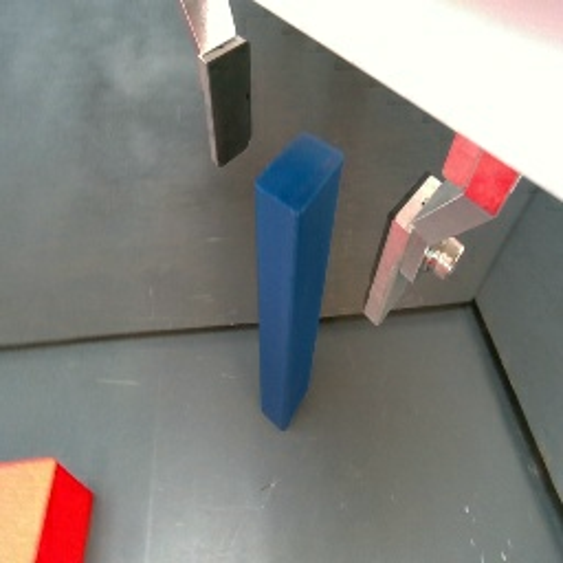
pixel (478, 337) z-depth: 27.2 centimeters.
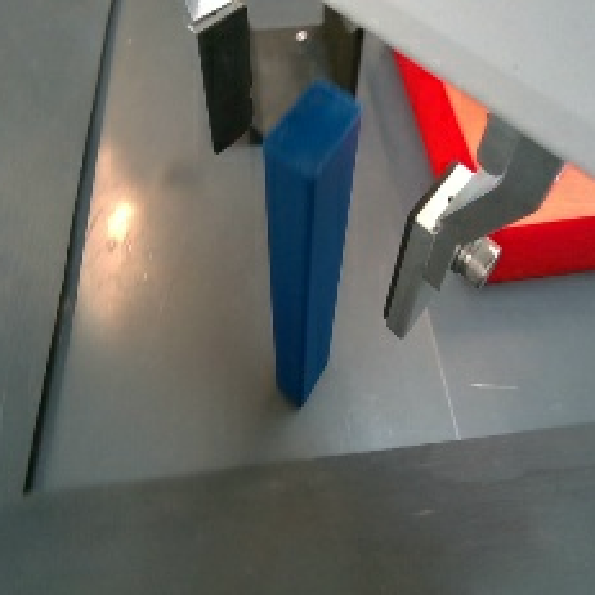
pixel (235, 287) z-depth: 28.6 centimeters.
